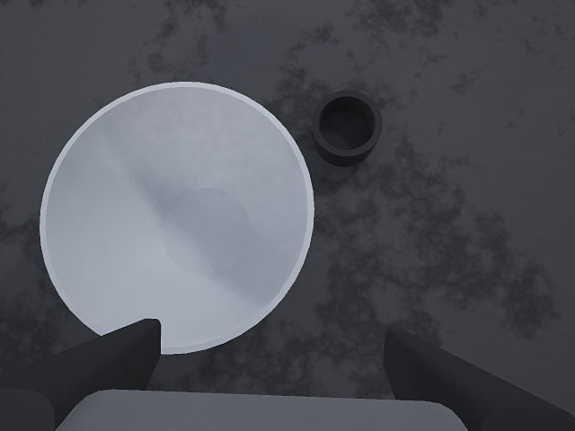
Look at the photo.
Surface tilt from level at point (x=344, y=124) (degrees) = 0
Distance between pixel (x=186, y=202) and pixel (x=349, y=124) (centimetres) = 13.8
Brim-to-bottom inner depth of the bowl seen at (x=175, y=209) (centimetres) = 7.7
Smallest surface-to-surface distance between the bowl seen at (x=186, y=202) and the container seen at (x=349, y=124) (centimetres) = 3.3
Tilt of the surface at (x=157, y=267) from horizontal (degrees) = 40
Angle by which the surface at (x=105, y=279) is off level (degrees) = 63
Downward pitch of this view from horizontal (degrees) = 78
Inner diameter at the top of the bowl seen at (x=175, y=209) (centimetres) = 15.3
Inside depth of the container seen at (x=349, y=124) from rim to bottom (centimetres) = 2.3
